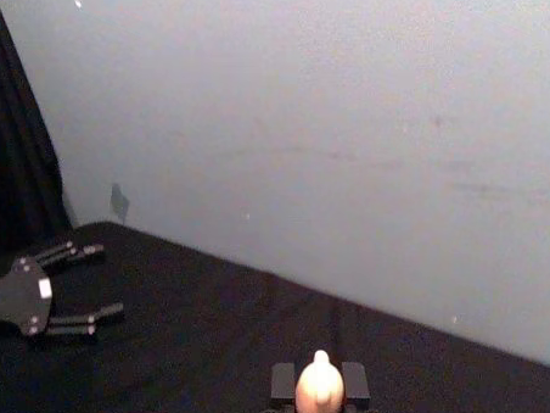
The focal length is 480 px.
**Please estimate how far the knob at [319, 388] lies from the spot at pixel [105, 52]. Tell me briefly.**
roughly 70.1 cm

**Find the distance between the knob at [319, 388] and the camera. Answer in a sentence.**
I'd estimate 14.2 cm.

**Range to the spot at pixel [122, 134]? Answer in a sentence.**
Its depth is about 78.1 cm.

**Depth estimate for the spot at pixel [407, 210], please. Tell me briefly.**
Looks like 47.2 cm.

